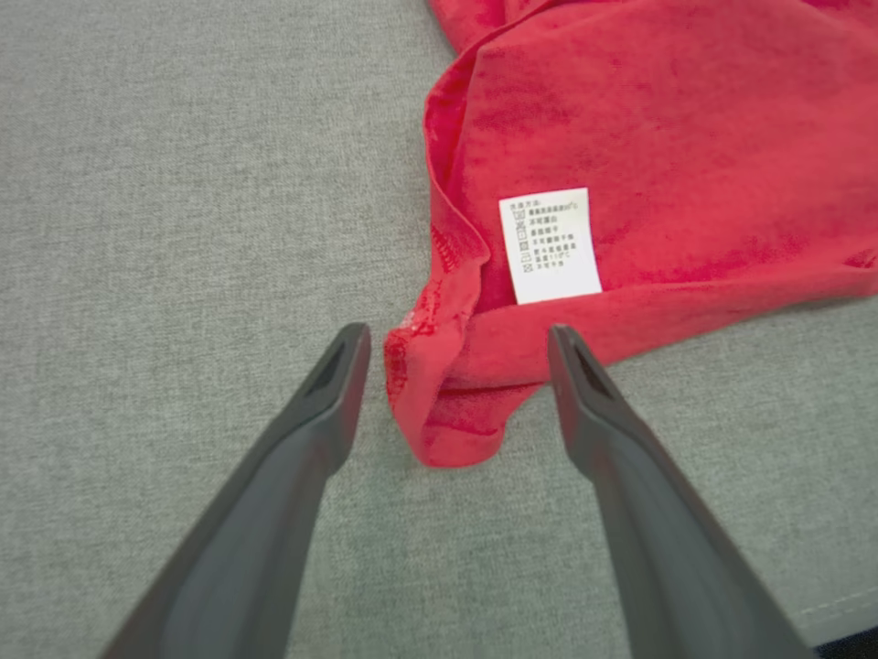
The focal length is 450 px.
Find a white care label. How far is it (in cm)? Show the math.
Pixel: (550, 244)
Endpoints: (542, 193), (557, 298)
Size in pixels = √((557 − 542)² + (298 − 193)²) = 106 px
Real size ≈ 3.2 cm
Depth = focal length × real size ÷ size in pixels = 450 × 3.2 ÷ 106 = 13.6 cm
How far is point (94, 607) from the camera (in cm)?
11.9
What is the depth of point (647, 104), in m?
0.138
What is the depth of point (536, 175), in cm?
13.5
